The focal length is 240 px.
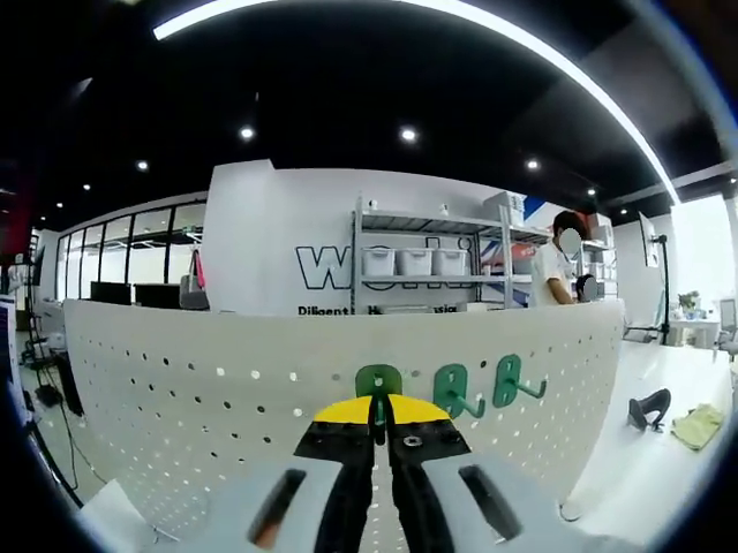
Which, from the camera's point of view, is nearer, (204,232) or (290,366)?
(290,366)

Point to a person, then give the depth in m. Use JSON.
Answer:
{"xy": [562, 259], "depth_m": 1.171}

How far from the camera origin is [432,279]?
211.9 centimetres

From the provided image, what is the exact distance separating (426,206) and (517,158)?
4.675ft

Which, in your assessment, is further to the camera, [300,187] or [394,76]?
[300,187]

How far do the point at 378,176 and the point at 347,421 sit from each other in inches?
113.60

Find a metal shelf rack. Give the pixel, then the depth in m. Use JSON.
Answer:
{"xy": [432, 265], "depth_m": 2.170}

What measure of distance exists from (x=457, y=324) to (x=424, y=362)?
3.3 cm

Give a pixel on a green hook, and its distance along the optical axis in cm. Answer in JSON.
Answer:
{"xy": [377, 383], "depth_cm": 12.0}

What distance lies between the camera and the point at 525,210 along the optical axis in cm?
298.1

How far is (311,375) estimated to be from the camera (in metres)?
0.138

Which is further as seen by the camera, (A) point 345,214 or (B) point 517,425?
(A) point 345,214

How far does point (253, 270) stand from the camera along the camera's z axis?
7.435 ft

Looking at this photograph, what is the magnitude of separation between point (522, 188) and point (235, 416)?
154.89 inches

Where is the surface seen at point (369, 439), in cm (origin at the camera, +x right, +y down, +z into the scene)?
(-0.2, 5.2, 6.9)

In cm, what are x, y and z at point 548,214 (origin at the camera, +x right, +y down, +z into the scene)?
(276.0, -107.2, 306.1)

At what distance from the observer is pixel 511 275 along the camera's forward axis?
2114 millimetres

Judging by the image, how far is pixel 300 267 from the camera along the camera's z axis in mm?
2479

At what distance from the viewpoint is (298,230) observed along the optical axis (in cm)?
247.7

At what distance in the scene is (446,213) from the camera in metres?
2.204
